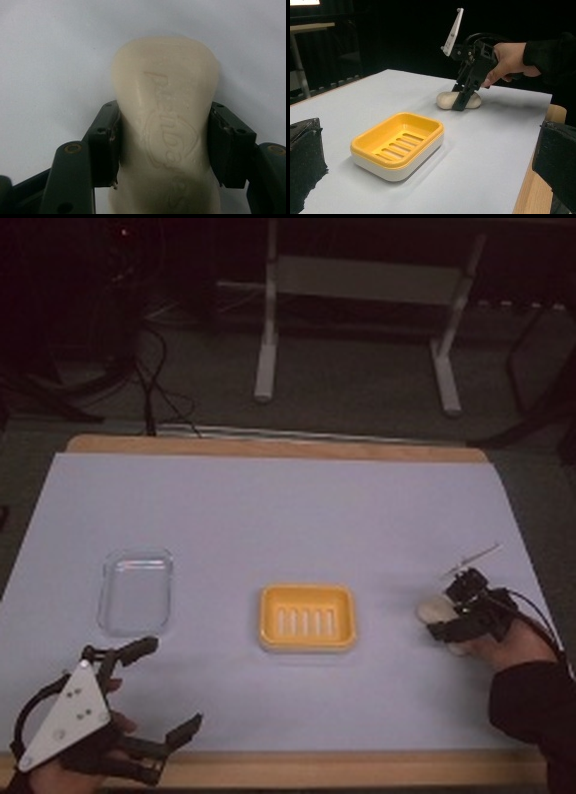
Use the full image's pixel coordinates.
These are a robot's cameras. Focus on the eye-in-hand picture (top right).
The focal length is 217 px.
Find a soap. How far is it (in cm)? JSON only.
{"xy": [443, 100], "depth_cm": 45.4}
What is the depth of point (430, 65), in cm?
93.2
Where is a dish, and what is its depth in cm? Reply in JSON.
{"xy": [398, 143], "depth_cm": 33.9}
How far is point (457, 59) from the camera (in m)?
0.411
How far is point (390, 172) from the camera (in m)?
0.264
